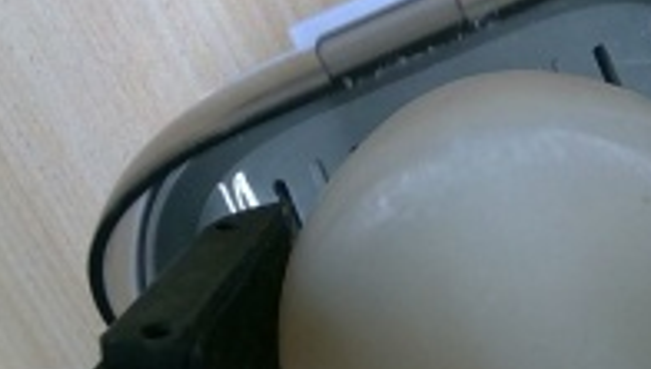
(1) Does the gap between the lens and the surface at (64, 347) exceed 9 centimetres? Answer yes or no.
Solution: yes
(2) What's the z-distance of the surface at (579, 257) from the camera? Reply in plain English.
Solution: The surface at (579, 257) sits about 7.2 centimetres away.
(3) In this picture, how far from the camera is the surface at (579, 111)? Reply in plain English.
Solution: The camera is 7.3 centimetres from the surface at (579, 111).
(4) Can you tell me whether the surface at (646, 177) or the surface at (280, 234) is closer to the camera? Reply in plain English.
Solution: The surface at (646, 177) is closer.
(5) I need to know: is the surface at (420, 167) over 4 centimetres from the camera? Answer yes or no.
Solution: yes
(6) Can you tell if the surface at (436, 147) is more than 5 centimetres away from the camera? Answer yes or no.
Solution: yes
